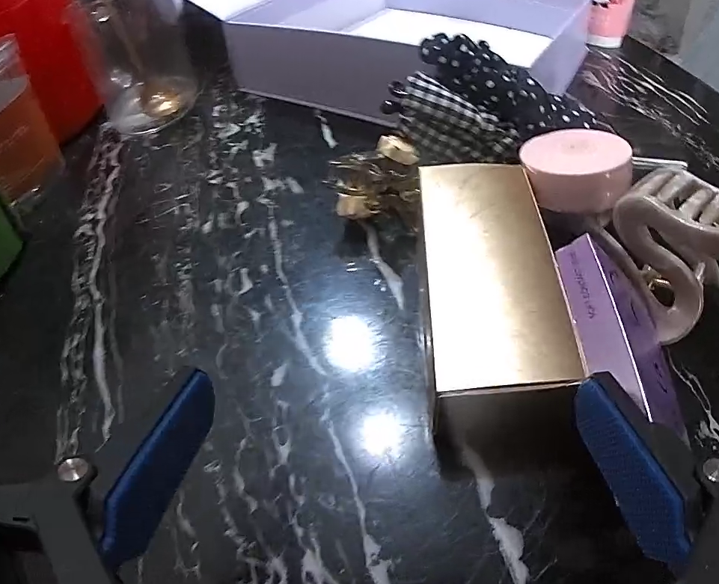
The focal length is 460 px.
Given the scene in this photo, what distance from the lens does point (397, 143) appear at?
202 mm

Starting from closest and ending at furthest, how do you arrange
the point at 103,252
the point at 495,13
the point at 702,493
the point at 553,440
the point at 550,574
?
the point at 702,493 < the point at 550,574 < the point at 553,440 < the point at 103,252 < the point at 495,13

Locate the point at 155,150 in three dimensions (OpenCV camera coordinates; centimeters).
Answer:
(-14.0, -9.2, 28.1)

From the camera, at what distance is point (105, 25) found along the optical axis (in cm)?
22.2

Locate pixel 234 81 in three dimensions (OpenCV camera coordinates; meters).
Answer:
(-0.105, -0.168, 0.337)

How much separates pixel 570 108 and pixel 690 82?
25.2 cm

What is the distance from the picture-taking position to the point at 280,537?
5.18 inches

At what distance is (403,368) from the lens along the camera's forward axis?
0.168m

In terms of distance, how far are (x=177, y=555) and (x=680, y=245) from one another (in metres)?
0.202

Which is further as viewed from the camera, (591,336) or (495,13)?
(495,13)

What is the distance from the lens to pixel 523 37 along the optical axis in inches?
13.93

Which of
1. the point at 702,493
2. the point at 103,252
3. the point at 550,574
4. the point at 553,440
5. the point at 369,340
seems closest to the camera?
the point at 702,493

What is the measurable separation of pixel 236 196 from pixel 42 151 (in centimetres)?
15.7

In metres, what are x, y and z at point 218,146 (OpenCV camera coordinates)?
(-0.092, -0.091, 0.275)

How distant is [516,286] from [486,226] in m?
0.028

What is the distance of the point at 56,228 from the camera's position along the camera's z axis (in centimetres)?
24.0

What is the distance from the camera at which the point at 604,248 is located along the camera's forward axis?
0.508ft

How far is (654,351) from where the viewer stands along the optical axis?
13.3 centimetres

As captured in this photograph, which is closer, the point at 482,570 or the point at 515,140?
the point at 482,570

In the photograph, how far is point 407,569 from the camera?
0.400ft

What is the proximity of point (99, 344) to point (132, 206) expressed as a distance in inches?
3.78

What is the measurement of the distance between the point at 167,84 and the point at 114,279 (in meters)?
0.156
